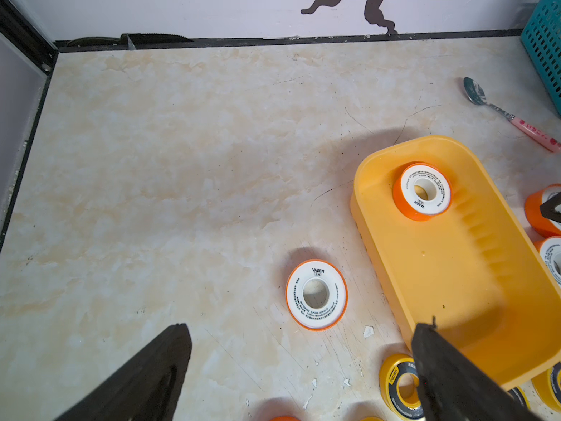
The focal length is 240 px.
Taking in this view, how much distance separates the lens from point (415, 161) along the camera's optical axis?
0.31m

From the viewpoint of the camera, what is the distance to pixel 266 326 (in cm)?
28.4

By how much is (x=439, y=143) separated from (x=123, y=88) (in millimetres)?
470

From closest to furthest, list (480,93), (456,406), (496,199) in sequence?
(456,406)
(496,199)
(480,93)

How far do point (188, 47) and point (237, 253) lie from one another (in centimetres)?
36.0

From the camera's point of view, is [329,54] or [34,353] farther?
[329,54]

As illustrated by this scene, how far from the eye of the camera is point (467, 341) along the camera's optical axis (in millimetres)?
266

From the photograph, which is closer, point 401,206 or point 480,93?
point 401,206

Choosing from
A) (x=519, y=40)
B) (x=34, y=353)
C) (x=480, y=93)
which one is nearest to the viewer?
(x=34, y=353)

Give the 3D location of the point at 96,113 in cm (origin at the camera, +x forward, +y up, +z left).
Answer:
(37.9, 13.8, 27.7)

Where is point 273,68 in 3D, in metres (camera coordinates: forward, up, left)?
(0.402, 0.224, 0.010)

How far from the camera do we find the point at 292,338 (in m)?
0.28

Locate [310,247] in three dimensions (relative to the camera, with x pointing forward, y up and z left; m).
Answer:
(0.309, -0.044, -0.039)

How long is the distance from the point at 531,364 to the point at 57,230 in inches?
21.39

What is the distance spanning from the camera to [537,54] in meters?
0.39

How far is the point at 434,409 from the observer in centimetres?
8.0

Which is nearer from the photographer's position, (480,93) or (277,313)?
(277,313)

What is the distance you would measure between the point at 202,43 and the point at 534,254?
557 millimetres

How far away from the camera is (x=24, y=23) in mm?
399

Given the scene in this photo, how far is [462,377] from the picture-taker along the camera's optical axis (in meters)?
0.07

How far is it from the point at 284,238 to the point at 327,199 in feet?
0.26

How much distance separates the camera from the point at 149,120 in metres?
0.37

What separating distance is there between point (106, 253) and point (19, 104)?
285mm
